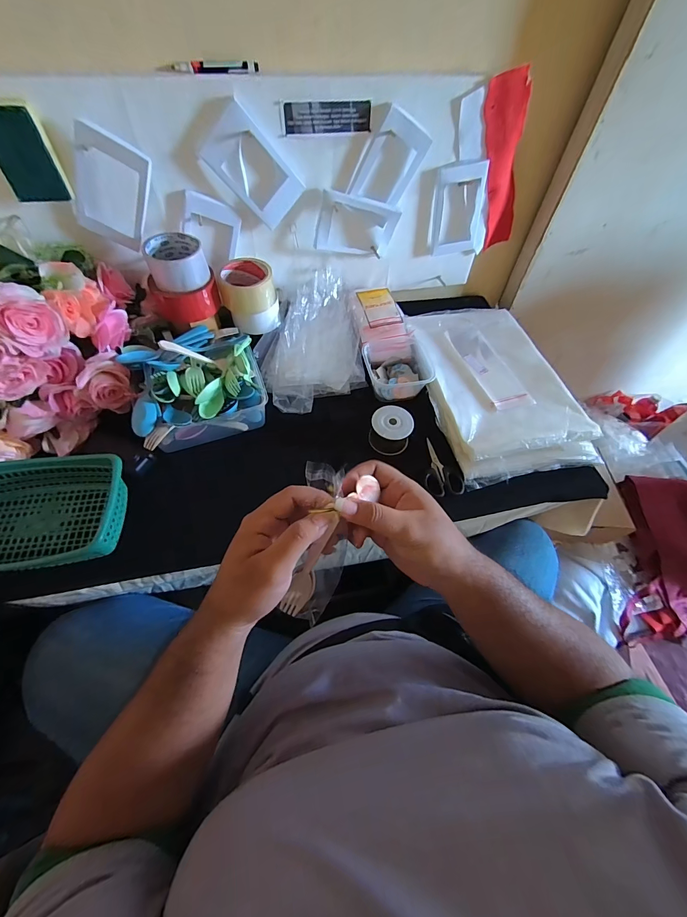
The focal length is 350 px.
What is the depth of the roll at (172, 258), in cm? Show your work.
Endpoints: (146, 262), (207, 262)
Real span ≈ 9.9 cm
Span in pixels = 207 − 146 = 61 px
Depth = focal length × real span ÷ span in pixels = 350 × 9.9 ÷ 61 = 56.8 cm
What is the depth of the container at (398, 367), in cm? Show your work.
Endpoints: (388, 338), (409, 399)
Real span ≈ 12.0 cm
Span in pixels = √((409 − 388)² + (399 − 338)²) = 65 px
Depth = focal length × real span ÷ span in pixels = 350 × 12.0 ÷ 65 = 64.6 cm
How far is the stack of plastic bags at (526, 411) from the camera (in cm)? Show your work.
Endpoints: (482, 309), (528, 474)
Real span ≈ 31.9 cm
Span in pixels = √((528 − 482)² + (474 − 309)²) = 171 px
Depth = focal length × real span ÷ span in pixels = 350 × 31.9 ÷ 171 = 65.3 cm
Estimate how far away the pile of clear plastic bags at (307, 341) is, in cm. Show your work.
Endpoints: (309, 278), (309, 412)
Real span ≈ 25.0 cm
Span in pixels = 412 − 278 = 134 px
Depth = focal length × real span ÷ span in pixels = 350 × 25.0 ÷ 134 = 65.3 cm
